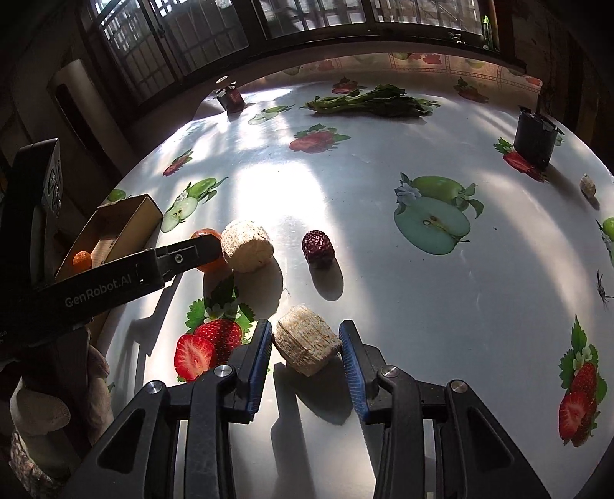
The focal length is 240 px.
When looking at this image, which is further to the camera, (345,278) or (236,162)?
(236,162)

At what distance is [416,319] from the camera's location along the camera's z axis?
11.9 cm

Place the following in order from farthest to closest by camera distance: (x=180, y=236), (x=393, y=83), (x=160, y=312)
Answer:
(x=393, y=83) → (x=180, y=236) → (x=160, y=312)

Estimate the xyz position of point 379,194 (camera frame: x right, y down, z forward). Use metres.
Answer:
(0.063, -0.059, 0.181)

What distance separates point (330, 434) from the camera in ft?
0.317

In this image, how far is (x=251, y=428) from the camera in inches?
4.17

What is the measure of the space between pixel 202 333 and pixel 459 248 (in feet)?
0.613

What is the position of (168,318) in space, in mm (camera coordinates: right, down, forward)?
(-108, 43, 164)

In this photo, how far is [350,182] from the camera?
0.645 ft

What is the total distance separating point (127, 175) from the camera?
376 millimetres

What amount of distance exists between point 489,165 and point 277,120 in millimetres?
325

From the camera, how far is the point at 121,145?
126.8 centimetres

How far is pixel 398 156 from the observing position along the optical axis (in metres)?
0.206

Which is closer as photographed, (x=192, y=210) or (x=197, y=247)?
(x=197, y=247)

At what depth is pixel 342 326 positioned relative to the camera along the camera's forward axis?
0.110 meters

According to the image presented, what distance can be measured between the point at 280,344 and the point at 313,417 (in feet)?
0.147

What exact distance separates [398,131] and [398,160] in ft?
0.234
